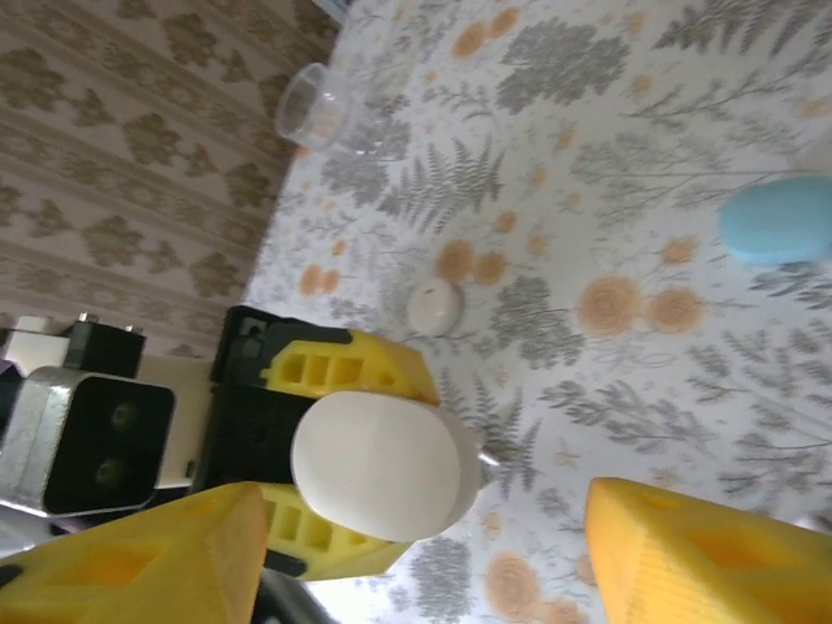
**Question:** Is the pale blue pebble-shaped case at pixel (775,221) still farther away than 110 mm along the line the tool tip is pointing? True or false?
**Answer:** true

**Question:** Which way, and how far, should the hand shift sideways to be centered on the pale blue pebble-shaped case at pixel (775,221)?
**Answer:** right by 18.2 cm

